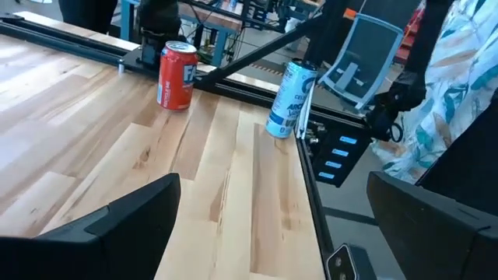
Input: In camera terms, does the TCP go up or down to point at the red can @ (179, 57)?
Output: up
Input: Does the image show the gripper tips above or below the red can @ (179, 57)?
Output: below
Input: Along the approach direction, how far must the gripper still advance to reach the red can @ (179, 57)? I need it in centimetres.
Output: 36.8 cm
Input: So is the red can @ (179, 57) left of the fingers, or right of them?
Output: left
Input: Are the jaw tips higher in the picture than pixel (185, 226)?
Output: yes
